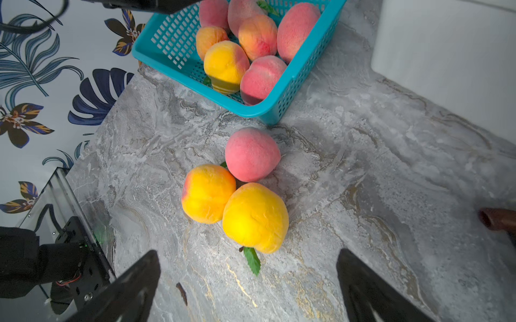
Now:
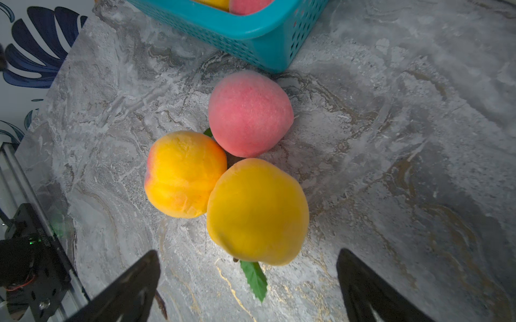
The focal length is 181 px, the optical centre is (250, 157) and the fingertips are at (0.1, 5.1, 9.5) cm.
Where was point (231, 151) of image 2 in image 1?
[239, 178]
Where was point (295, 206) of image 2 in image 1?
[277, 213]
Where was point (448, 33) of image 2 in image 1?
[378, 105]
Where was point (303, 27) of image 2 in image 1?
[287, 99]
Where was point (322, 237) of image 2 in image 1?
[301, 239]
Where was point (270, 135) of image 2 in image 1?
[264, 168]
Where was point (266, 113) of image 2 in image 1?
[261, 155]
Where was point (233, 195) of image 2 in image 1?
[240, 205]
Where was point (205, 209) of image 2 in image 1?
[221, 216]
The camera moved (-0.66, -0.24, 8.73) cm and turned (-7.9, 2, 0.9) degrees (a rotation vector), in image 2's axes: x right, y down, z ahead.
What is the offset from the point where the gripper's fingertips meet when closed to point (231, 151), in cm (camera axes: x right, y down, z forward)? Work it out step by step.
Match in image 1: (239, 178)
Lens distortion: small
Corrected for the turn = (239, 178) rotated by (7.9, -2, -0.9) degrees = (233, 153)
Shift in x = 233 − 231 = 2 px, too small to triangulate
Depth ≈ 16.6 cm
Right of the camera = (x − centre x) × depth / focal length = (231 − 250) × 16.6 / 181 = -1.7 cm
Down from the camera = (y − centre y) × depth / focal length = (151 − 157) × 16.6 / 181 = -0.6 cm
From the fingertips = (right, down, depth) − fingertips = (-1.7, -0.6, 16.6) − (0.1, 5.1, 9.5) = (-1.8, -5.7, 7.1) cm
Between the fingers? no
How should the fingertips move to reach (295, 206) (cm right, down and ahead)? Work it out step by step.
Match in image 1: (277, 213)
Lens distortion: small
Corrected for the turn = (277, 213) rotated by (7.9, -2, -0.9) degrees = (270, 186)
Shift in x = 270 − 295 = -25 px
Pixels from centre = 270 − 250 = 20 px
Depth = (focal length × move right − pixels from centre × move ahead) / shift = (181 × (-0.66) − 20 × 8.73) / (-25) = (-119.46 − 174.6) / (-25) = -294.06 / (-25) = 11.8 cm
Right of the camera ≈ 3.0 cm
Down from the camera ≈ 3.0 cm
From the fingertips = (right, down, depth) − fingertips = (3.0, 3.0, 11.8) − (0.1, 5.1, 9.5) = (2.9, -2.1, 2.3) cm
Between the fingers? no
